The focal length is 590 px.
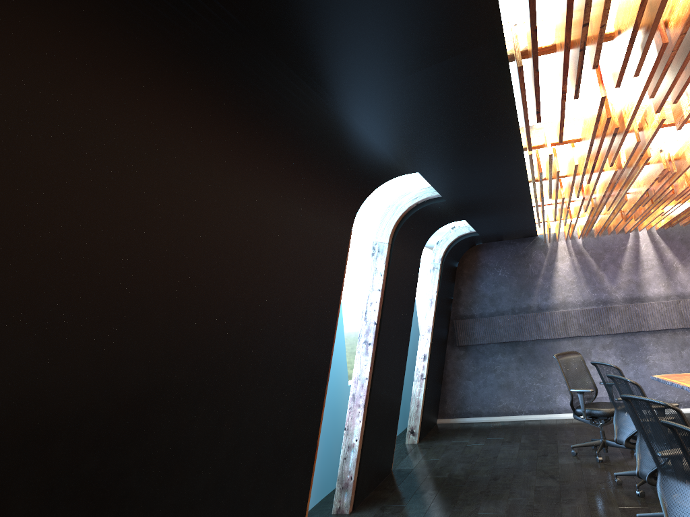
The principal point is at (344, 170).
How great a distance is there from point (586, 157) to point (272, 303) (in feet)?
8.62

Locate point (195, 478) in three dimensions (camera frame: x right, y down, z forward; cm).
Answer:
(-79, 164, 314)

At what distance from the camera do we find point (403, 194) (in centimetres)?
646

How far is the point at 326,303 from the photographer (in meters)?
4.72

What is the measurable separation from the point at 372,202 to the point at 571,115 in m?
3.79

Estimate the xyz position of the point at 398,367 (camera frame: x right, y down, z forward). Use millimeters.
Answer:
(660, 2440, 7277)

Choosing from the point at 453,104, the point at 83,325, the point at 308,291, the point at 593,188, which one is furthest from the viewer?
the point at 593,188

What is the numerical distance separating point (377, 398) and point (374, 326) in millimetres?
871

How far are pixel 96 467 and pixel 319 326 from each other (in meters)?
2.34

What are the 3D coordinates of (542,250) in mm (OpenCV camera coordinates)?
(3534, 1433, 10559)

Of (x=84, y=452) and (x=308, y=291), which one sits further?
(x=308, y=291)

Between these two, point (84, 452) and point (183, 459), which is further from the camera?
point (183, 459)

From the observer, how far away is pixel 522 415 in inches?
397

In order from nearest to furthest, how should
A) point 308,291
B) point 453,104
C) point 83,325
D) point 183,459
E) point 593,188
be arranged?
point 83,325 < point 183,459 < point 453,104 < point 308,291 < point 593,188

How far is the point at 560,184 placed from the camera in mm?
6249

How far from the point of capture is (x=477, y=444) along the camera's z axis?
8.52 m

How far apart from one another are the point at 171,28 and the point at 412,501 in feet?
18.8

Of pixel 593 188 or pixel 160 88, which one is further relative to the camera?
pixel 593 188

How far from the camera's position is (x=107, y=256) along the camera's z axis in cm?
236

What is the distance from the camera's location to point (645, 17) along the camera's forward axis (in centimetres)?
252

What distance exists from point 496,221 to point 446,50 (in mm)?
5801

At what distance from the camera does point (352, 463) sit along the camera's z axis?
6.03 metres

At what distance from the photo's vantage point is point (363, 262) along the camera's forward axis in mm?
9944
